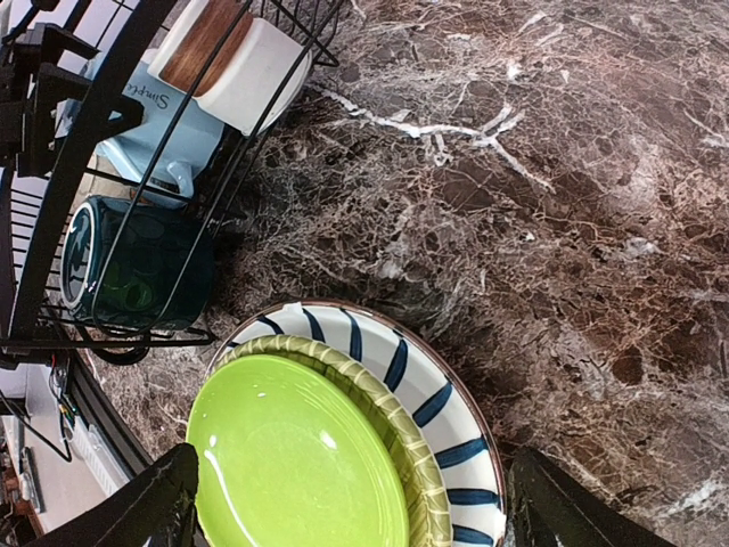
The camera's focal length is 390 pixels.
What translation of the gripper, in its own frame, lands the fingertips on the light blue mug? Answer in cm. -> 11.2 centimeters left; 6.7 centimeters up; 20.3 centimeters forward
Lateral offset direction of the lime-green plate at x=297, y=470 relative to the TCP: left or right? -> left
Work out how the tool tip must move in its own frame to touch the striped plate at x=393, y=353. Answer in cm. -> 1.8 centimeters right; 2.3 centimeters down; 8.3 centimeters forward
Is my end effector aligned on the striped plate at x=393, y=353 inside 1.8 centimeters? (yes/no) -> no
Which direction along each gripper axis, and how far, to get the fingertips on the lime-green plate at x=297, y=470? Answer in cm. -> 2.9 centimeters left; 8.1 centimeters down; 5.9 centimeters forward
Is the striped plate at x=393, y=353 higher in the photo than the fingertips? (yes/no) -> yes
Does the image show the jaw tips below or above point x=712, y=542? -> above
